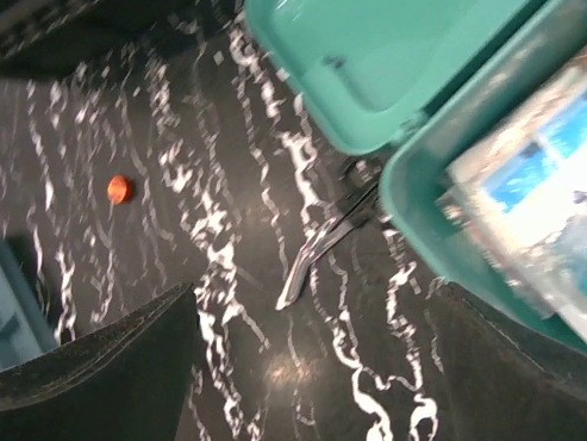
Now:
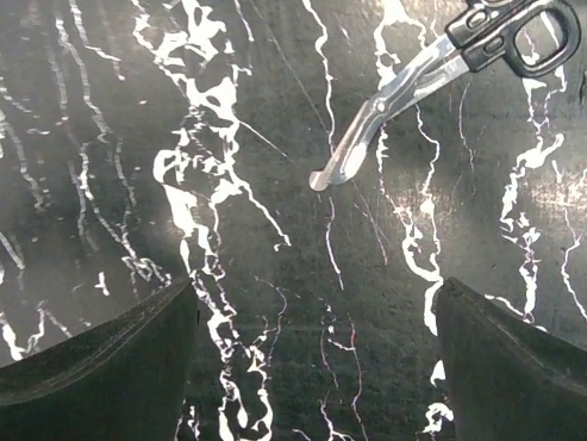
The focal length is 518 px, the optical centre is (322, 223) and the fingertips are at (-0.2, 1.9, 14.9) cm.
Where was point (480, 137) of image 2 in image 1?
[367, 268]
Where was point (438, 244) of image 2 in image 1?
[355, 341]
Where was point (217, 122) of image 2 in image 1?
[224, 270]
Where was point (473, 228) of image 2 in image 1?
[373, 328]
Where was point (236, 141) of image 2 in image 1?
[234, 280]
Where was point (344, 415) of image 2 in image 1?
out of view
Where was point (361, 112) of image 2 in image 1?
[299, 255]
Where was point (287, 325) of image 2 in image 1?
[272, 406]
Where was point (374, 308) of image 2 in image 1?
[322, 390]
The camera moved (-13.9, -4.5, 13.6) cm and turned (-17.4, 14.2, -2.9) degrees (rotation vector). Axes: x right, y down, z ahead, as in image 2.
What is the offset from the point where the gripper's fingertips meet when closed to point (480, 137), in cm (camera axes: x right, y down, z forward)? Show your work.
Match in image 1: (367, 268)
Lens distortion: small
Corrected for the turn = (367, 268) rotated by (17.4, -14.2, 2.9) degrees = (238, 107)
Disparity in x = 238 - 480 = -242 px
Pixels from centre = 238 - 322 = -84 px
Depth = (focal length * move right - pixels from centre * move ahead) / disparity = (518 * (-13.9) - (-84) * 13.6) / (-242) = (-7200.2 - (-1142.4)) / (-242) = -6057.8 / (-242) = 25.0 cm
Right of the camera = (x - centre x) * depth / focal length = (480 - 322) * 25.0 / 518 = 7.6 cm
Down from the camera = (y - centre y) * depth / focal length = (137 - 223) * 25.0 / 518 = -4.2 cm
From the fingertips = (right, down, depth) - fingertips = (7.6, -4.2, 25.0) - (-0.2, 1.9, 14.9) = (7.8, -6.1, 10.1) cm
Is that point where the fingertips would close? no
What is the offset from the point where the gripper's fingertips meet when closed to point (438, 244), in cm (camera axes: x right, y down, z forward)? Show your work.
Match in image 1: (355, 341)
Lens distortion: small
Corrected for the turn = (355, 341) rotated by (17.4, -14.2, 2.9) degrees = (223, 180)
Disparity in x = 223 - 438 = -215 px
Pixels from centre = 223 - 322 = -99 px
Depth = (focal length * move right - pixels from centre * move ahead) / disparity = (518 * (-13.9) - (-99) * 13.6) / (-215) = (-7200.2 - (-1346.4)) / (-215) = -5853.8 / (-215) = 27.2 cm
Right of the camera = (x - centre x) * depth / focal length = (438 - 322) * 27.2 / 518 = 6.1 cm
Down from the camera = (y - centre y) * depth / focal length = (244 - 223) * 27.2 / 518 = 1.1 cm
From the fingertips = (right, down, depth) - fingertips = (6.1, 1.1, 27.2) - (-0.2, 1.9, 14.9) = (6.3, -0.8, 12.3) cm
Is that point where the fingertips would close? no
